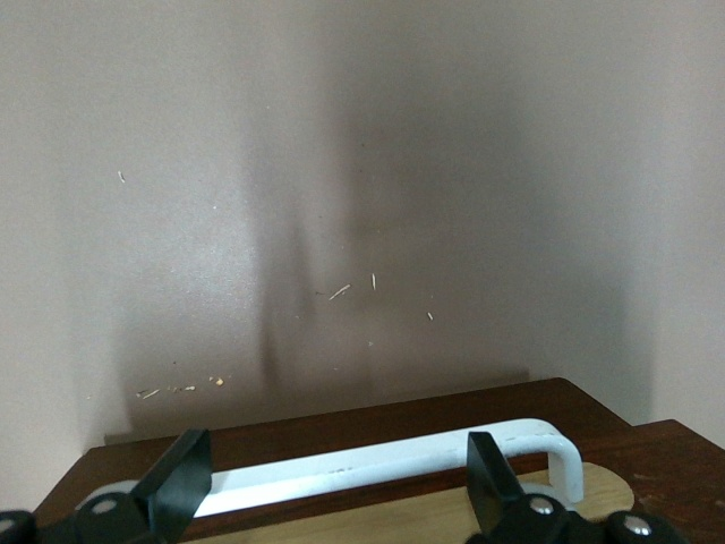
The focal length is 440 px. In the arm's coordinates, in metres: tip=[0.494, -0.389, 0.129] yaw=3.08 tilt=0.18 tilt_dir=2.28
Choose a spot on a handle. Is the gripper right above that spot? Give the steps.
Handle: at (385, 465)
Going straight down, the gripper lands at: (324, 326)
Offset right in the picture ≈ 0.018 m
Offset up in the picture ≈ -0.011 m
Picture right, in the arm's axes = (cos(yaw), sin(yaw)) = (cos(3.08), sin(3.08)) = (-0.998, 0.062)
Picture up, in the arm's axes = (-sin(yaw), cos(yaw)) = (-0.062, -0.998)
Move = offset right × picture right + offset up × picture up = 0.018 × (-0.998, 0.062) + (-0.011) × (-0.062, -0.998) = (-0.017, 0.012) m
New position = tip + move = (0.494, -0.389) + (-0.017, 0.012) = (0.477, -0.377) m
Length of the move = √((-0.017)² + 0.012²) = 0.021 m
Lined up (within 0.02 m)? 0.021 ≥ 0.02, so no
